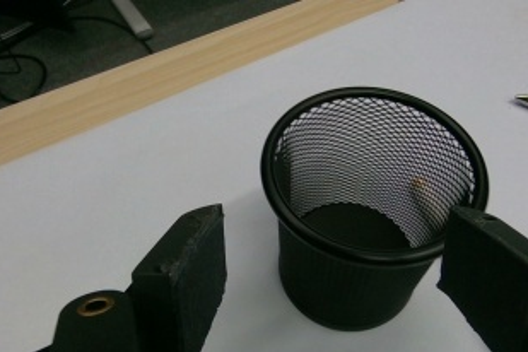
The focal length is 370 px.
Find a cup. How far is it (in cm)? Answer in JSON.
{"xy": [373, 161], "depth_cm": 21.0}
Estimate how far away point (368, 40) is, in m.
0.364
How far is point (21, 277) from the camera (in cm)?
22.5
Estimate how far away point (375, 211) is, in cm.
24.3
